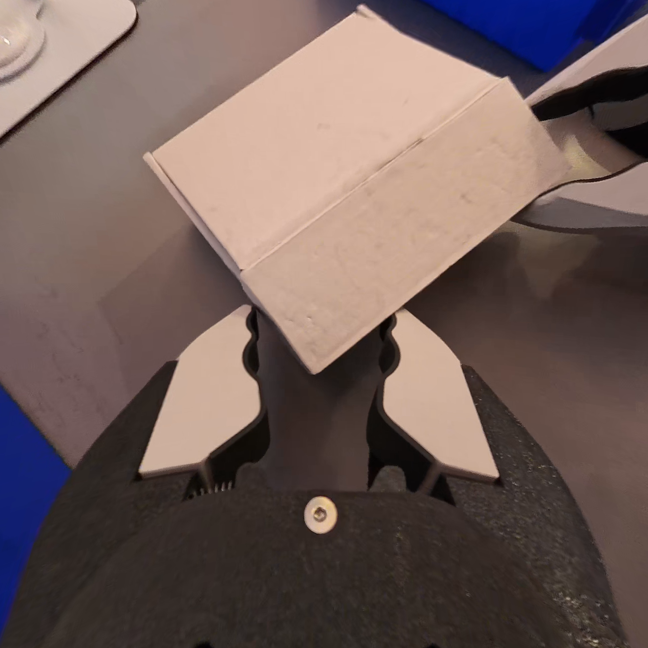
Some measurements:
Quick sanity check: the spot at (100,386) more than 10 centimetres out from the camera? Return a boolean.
True
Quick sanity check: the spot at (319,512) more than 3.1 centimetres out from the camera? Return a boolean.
True
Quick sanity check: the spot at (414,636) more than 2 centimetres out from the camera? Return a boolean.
True
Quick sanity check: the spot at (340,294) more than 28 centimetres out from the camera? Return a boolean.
False
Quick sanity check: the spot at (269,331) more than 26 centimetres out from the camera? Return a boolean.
False
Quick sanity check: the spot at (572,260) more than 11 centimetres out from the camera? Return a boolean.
True
